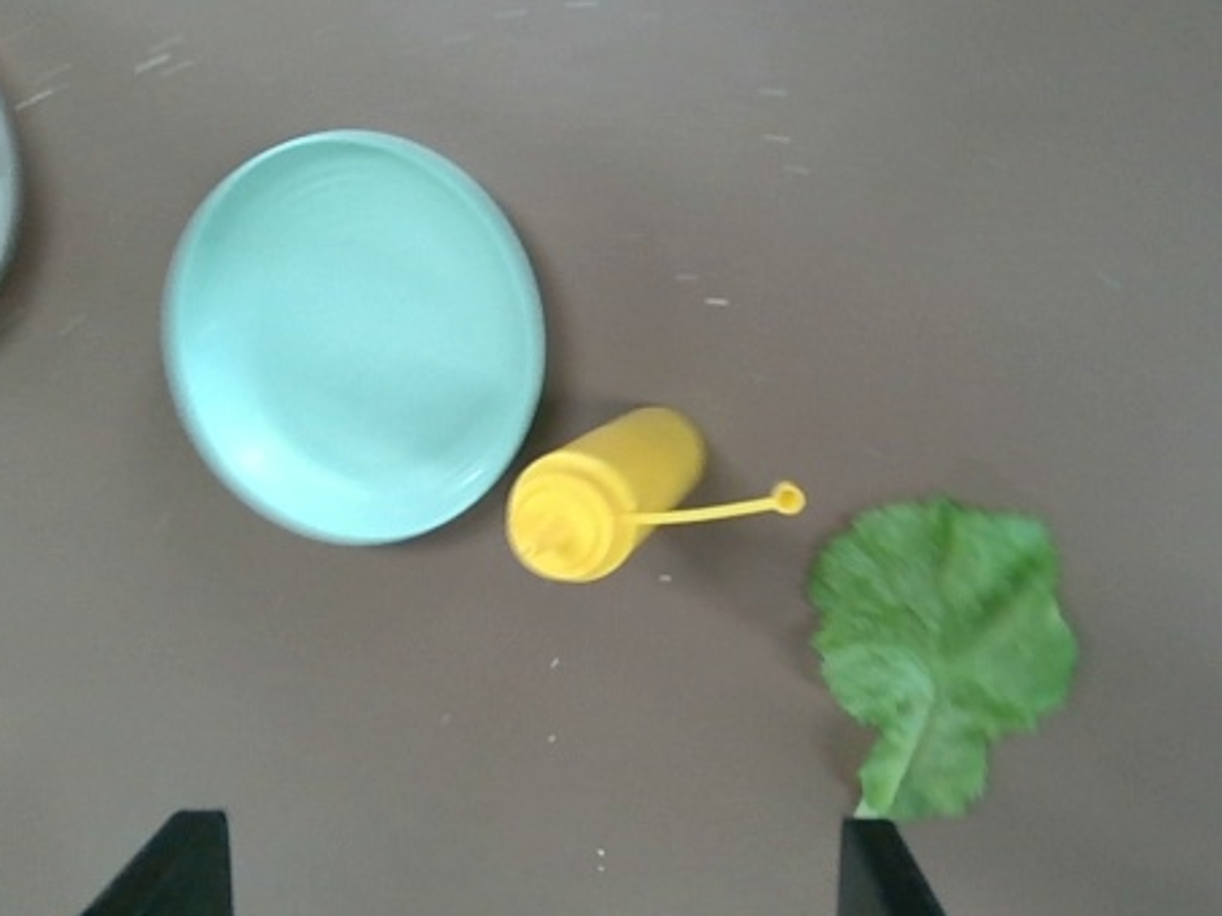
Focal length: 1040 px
Splitting the image down the middle, would the left piece hold more or less of the plate seen at (353, 304) than the right piece?
(A) less (B) more
B
To keep the leaf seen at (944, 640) in view, which half of the photo should you cover, the left or right?
(A) left (B) right
A
If I push the leaf from its left side, will it move away from the centre or toward the centre of the photo?
(A) toward the centre (B) away from the centre
B
